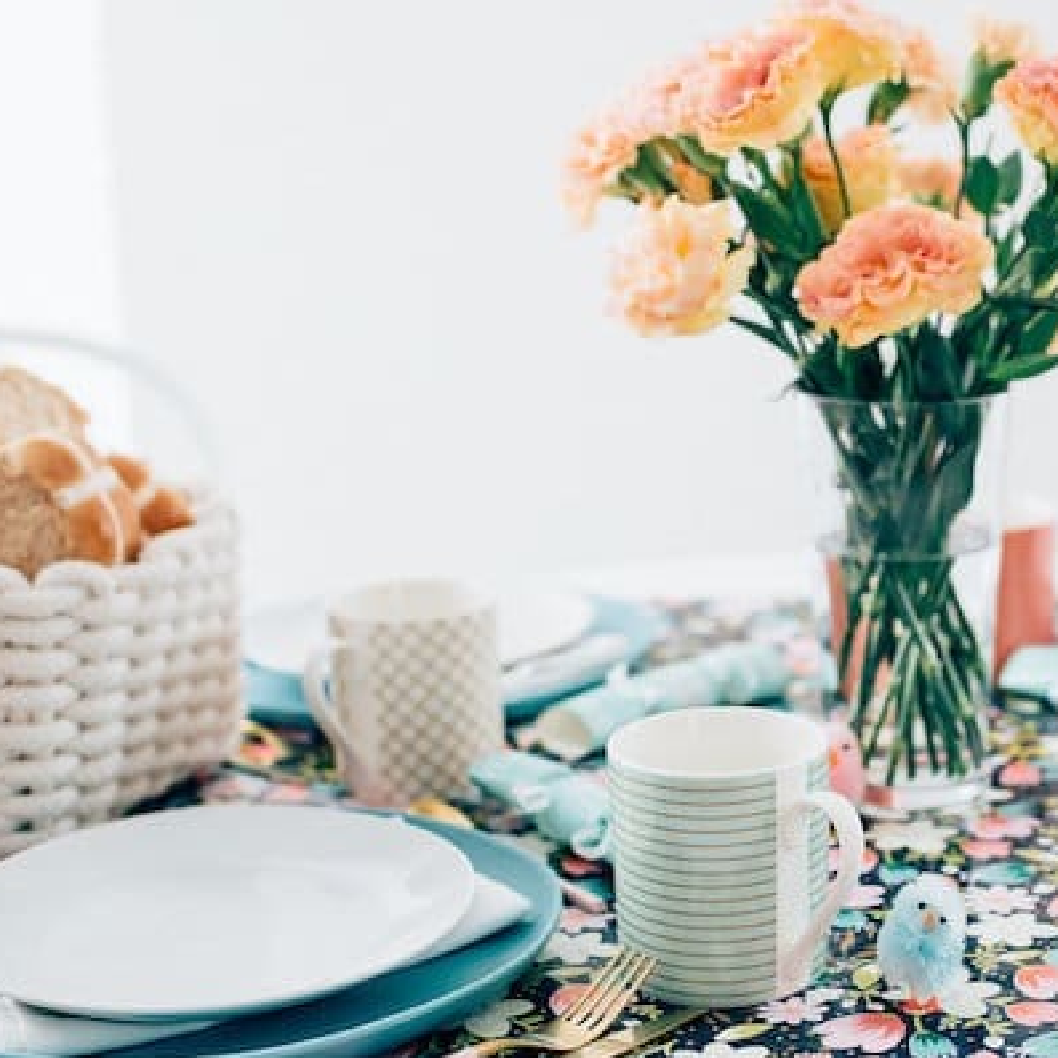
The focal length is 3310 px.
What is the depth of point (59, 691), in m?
1.51
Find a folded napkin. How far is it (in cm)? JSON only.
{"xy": [115, 1035], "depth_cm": 129.2}
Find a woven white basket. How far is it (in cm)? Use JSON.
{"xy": [1, 691], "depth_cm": 149.9}
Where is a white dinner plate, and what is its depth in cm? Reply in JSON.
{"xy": [203, 912], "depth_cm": 140.3}
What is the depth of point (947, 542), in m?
1.58
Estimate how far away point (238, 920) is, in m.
1.39
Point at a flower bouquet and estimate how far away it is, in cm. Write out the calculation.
Pixel: (896, 289)
Edges: (875, 11), (934, 779)
Size in the image = √((934 - 875)² + (779 - 11)²) = 770 px
Actual size ≈ 35.9 cm
Depth = focal length × actual size / size in the image = 3310 × 35.9 / 770 = 154.3 cm
